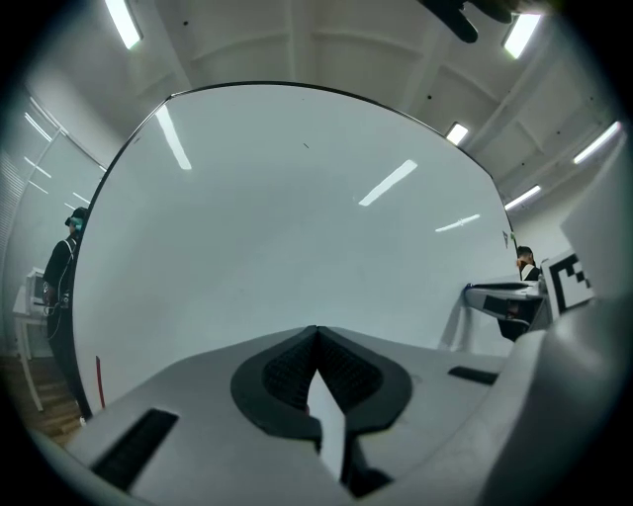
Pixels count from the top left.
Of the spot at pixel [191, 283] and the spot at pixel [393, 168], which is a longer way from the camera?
Probably the spot at pixel [393, 168].
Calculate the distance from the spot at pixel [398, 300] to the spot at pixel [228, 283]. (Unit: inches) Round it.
The distance is about 7 inches.
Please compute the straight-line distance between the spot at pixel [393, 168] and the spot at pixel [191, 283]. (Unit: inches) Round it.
Roughly 13 inches in a straight line.
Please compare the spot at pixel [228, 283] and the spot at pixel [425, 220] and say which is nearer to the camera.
Going with the spot at pixel [228, 283].
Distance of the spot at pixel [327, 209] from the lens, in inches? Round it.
That's 7 inches.
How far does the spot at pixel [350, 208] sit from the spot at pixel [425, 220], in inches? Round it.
Somewhere around 5 inches.
